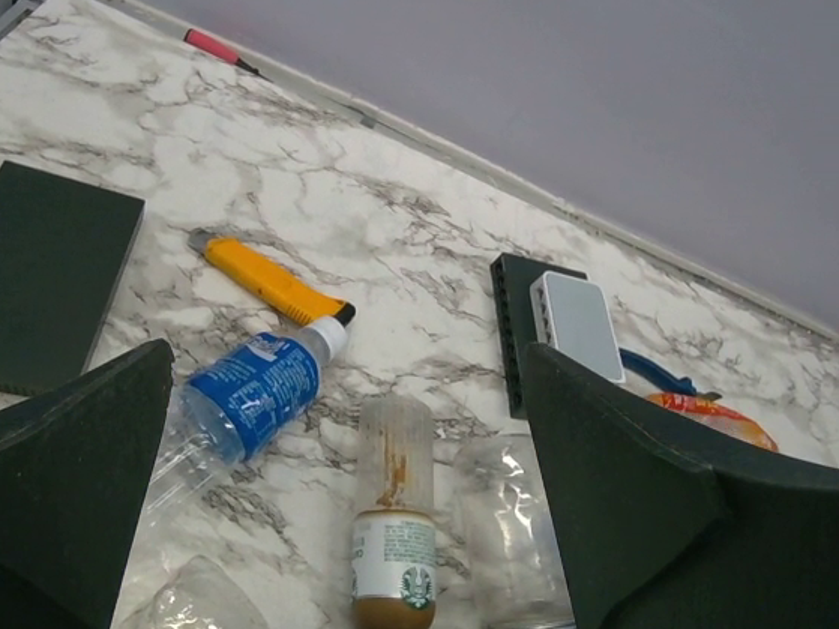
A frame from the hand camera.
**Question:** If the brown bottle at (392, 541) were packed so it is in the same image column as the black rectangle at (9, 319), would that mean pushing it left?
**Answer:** Yes

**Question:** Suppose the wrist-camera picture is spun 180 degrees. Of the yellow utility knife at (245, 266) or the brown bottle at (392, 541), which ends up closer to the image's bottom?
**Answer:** The yellow utility knife

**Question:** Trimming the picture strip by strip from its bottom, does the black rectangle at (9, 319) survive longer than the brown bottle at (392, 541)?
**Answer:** Yes

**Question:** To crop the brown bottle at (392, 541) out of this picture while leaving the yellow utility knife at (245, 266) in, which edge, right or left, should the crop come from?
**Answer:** Right

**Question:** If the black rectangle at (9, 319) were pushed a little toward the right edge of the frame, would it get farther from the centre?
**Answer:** No

